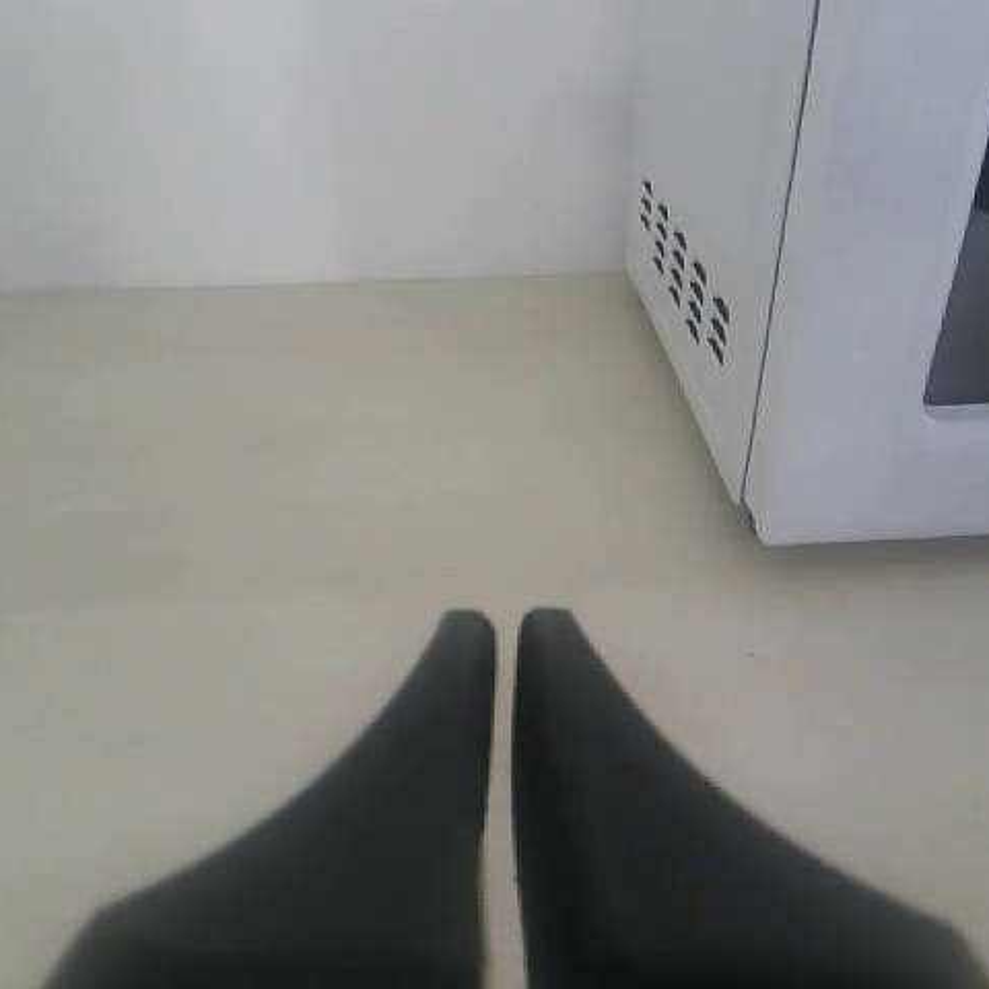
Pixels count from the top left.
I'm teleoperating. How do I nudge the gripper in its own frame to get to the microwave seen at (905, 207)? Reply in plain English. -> It's 11.8 cm to the right, 3.1 cm up and 22.2 cm forward.
